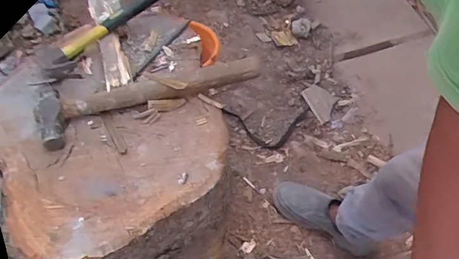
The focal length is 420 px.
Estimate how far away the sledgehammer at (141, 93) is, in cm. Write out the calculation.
Opposite edges: (40, 137), (256, 56)
Physical span parallel to the image plane ≈ 33.9 cm
Span in pixels = √((256 - 40)² + (137 - 56)²) = 231 px
Depth = focal length × physical span / span in pixels = 420 × 33.9 / 231 = 61.6 cm
